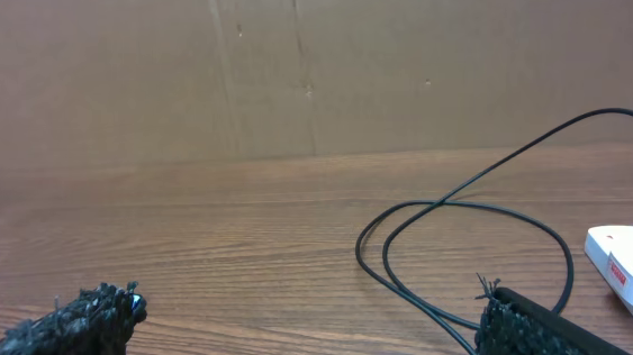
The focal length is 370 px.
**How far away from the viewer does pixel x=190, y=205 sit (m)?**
The depth is 0.561 m.

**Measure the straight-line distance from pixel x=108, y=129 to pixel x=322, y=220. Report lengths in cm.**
About 53.4 cm apart.

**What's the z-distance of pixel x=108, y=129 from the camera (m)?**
Roughly 0.739 m.

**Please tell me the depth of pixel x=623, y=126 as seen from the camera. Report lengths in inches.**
It's about 21.3 in away.

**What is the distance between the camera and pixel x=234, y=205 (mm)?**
It's about 541 mm away.

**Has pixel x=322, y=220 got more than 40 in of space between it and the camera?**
No.

